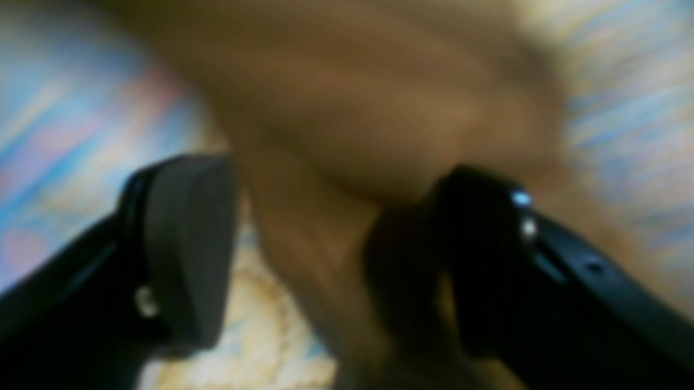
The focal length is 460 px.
From the look of it, point <192, 326> is 3.4 inches from the camera.
From the look of it, point <64, 144> is 4.2 inches from the camera.
From the look of it, point <169, 196> is 3.1 inches from the camera.
From the look of it, point <161, 57> is 5.0 inches from the camera.
From the look of it, point <59, 101> is 4.3 inches from the camera.
From the look of it, point <154, 180> is 3.2 inches from the camera.
The distance of point <59, 101> from point <150, 94> is about 0.9 inches.
From the viewpoint of this photo, point <150, 94> is 4.8 inches away.
